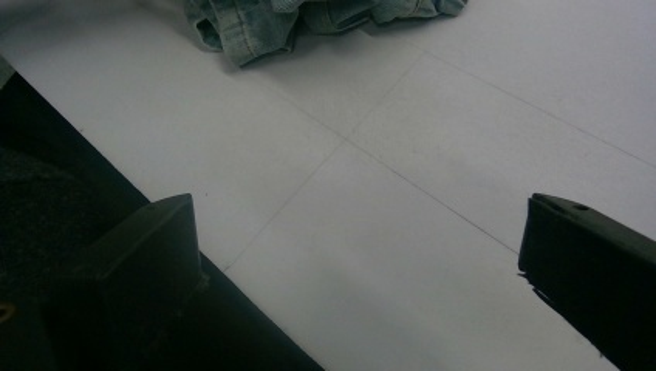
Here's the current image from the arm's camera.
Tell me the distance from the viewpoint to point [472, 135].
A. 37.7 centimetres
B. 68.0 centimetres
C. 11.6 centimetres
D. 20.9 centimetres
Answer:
D
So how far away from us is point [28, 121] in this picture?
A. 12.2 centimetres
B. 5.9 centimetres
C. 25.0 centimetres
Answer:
C
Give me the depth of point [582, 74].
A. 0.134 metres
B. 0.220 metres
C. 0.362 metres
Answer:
B
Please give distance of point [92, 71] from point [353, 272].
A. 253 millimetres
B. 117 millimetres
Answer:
A
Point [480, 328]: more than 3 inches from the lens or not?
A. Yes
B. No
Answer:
A
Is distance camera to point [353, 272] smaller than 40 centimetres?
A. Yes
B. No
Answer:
A
